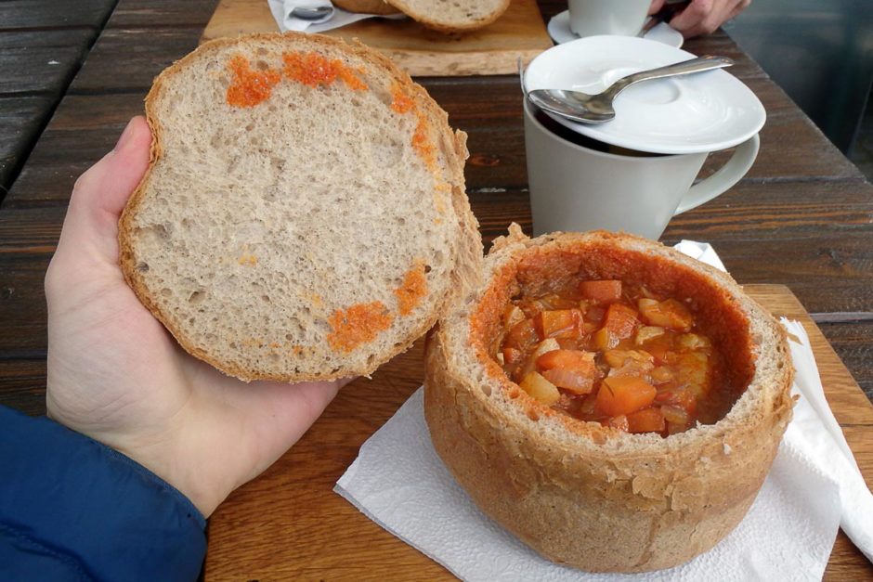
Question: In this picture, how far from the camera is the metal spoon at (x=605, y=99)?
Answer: Estimated at 20.8 inches.

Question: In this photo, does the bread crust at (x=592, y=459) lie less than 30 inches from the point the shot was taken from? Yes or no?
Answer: Yes

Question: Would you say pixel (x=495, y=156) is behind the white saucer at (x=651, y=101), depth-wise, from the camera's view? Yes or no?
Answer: Yes

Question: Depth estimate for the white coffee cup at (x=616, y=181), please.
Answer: Around 21.2 inches.

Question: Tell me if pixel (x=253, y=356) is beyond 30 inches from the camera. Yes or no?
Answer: No

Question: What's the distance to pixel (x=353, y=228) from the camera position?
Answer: Approximately 18.2 inches.

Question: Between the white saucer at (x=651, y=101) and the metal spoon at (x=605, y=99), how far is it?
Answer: Approximately 1.1 inches.

